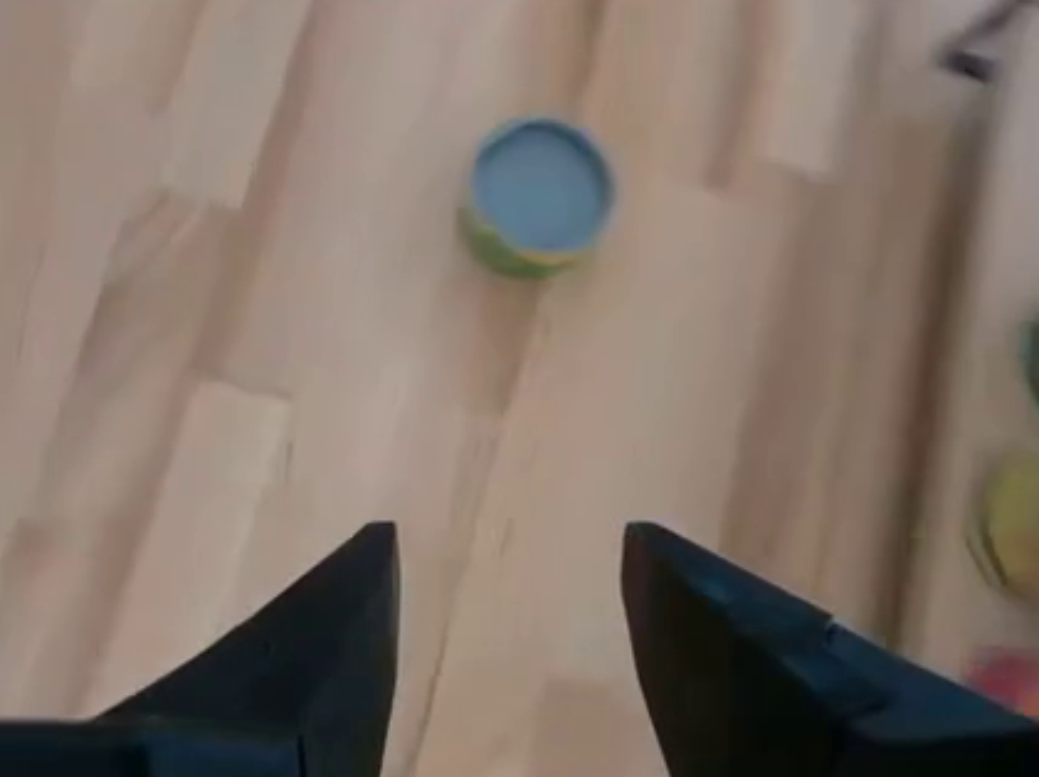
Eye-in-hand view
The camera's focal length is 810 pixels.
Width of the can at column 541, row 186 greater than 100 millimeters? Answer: No
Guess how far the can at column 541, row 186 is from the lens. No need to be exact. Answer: About 14 inches
